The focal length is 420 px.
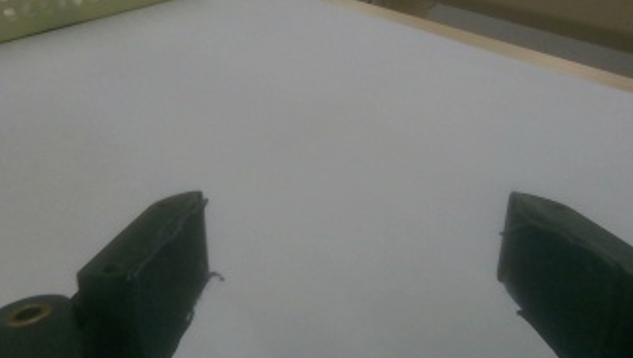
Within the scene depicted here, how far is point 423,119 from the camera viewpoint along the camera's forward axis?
0.936 ft

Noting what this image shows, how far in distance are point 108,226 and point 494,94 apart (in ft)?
0.96

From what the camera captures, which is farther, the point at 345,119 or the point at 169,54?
the point at 169,54

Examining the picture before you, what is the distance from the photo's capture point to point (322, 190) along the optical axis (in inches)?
8.94

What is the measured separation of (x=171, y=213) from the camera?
3.38 inches

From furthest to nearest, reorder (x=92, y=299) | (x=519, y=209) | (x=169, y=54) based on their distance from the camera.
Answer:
(x=169, y=54)
(x=519, y=209)
(x=92, y=299)

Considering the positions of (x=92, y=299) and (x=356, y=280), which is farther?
(x=356, y=280)

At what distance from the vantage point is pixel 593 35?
1.41 metres

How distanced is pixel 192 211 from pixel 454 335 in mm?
123

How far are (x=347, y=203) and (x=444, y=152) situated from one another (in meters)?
0.08

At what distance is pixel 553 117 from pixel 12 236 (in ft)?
1.15

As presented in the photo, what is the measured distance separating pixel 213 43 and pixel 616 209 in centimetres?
33.7

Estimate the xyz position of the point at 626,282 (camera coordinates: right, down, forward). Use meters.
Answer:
(0.048, 0.016, 0.064)

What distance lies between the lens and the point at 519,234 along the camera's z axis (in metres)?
0.09

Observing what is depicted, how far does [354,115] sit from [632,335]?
0.23 metres

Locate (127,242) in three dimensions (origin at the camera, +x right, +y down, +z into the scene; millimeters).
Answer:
(-34, 11, 73)

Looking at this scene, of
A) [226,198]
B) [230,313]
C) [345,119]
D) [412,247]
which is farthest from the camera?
[345,119]

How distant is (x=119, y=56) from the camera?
0.35 metres

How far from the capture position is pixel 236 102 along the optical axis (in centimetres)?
30.5

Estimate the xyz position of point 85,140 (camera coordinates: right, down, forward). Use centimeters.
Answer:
(-14.4, -2.4, 25.9)

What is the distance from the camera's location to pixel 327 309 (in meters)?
0.17

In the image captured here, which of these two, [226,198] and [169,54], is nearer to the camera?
[226,198]

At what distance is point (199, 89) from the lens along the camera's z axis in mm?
319
